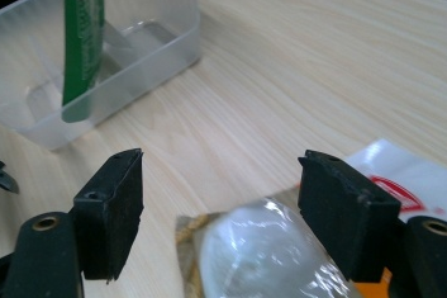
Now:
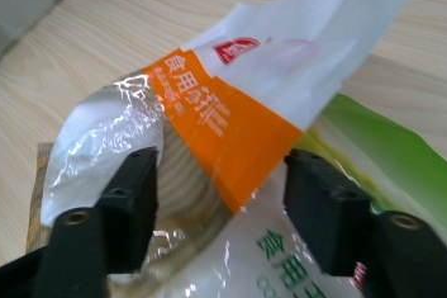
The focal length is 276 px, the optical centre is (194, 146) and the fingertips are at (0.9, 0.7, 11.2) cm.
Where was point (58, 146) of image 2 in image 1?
[225, 245]
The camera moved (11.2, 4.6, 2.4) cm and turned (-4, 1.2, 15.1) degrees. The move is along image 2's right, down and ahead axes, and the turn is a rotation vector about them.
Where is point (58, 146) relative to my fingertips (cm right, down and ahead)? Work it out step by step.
Same point in image 1: (225, 245)
Lens distortion: small
With the camera's turn undone = (225, 245) rotated by (4, -1.2, -15.1) degrees = (240, 213)
Disparity in x = 240 - 58 = 182 px
Pixels from centre = 240 - 194 = 46 px
Depth = (focal length * move right - pixels from centre * move ahead) / disparity = (276 * 11.2 - 46 * 2.4) / 182 = (3091.2 - 110.4) / 182 = 2980.8 / 182 = 16.4 cm
Right of the camera = (x - centre x) * depth / focal length = (58 - 194) * 16.4 / 276 = -8.1 cm
Down from the camera = (y - centre y) * depth / focal length = (146 - 146) * 16.4 / 276 = 0.0 cm
From the fingertips = (right, down, depth) - fingertips = (-8.1, 0.0, 16.4) - (0.9, 0.7, 11.2) = (-9.0, -0.7, 5.2) cm
Between the fingers? no
